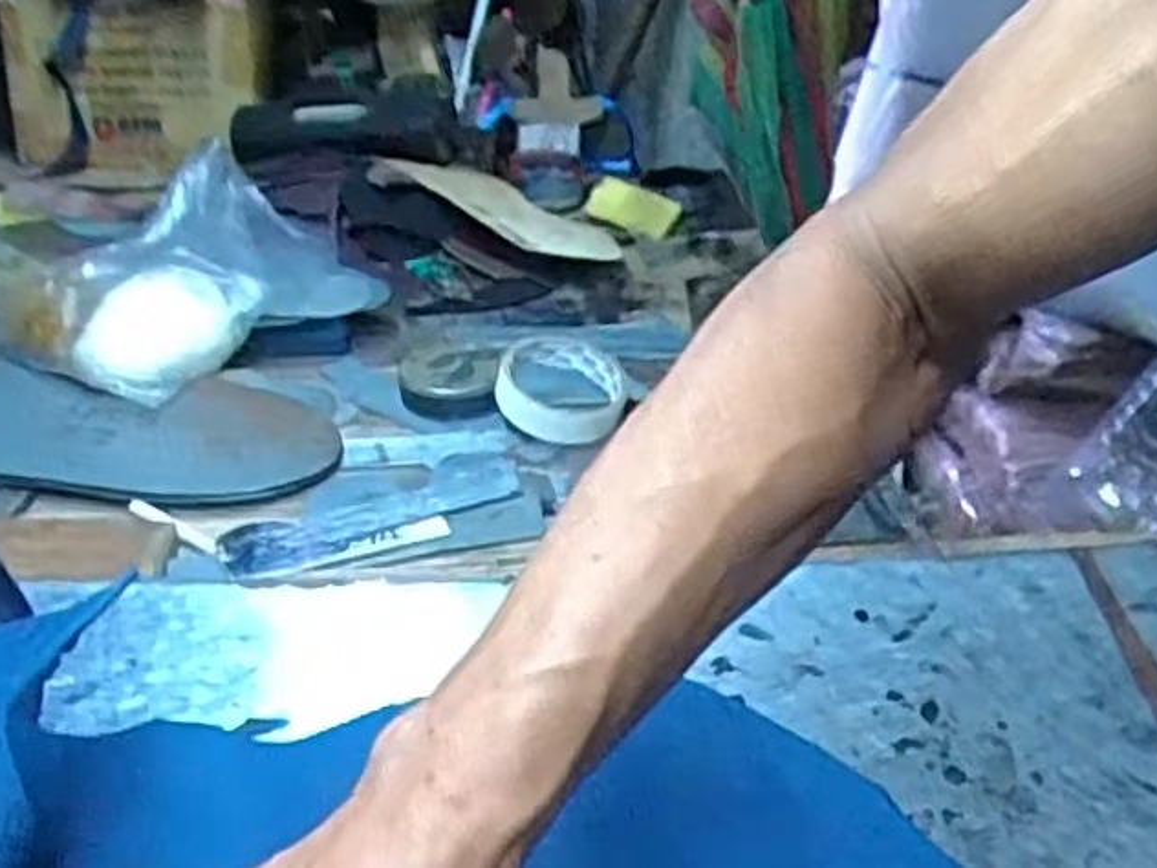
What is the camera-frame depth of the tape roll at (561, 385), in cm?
75.7
